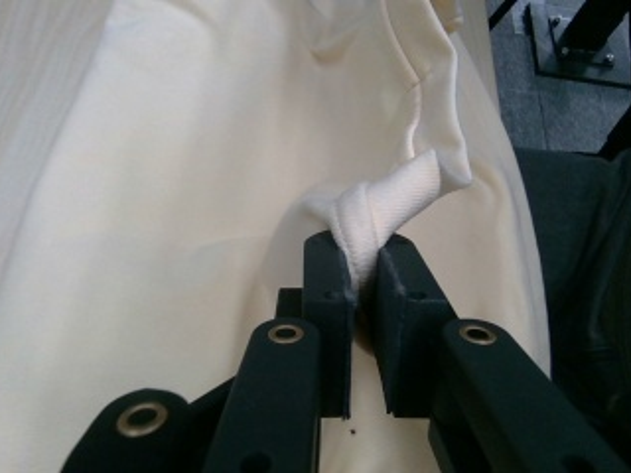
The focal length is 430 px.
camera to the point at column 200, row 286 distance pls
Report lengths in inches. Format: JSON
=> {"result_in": 8.2}
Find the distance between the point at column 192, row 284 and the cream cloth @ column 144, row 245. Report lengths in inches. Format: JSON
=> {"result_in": 1.3}
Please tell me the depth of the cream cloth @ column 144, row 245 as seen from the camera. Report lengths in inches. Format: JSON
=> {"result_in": 8.4}
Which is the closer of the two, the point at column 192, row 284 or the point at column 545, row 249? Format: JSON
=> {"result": "point at column 192, row 284"}
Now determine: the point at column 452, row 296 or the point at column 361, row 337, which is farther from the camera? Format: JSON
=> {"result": "point at column 452, row 296"}
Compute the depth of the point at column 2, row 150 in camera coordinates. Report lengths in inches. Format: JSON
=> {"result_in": 9.0}
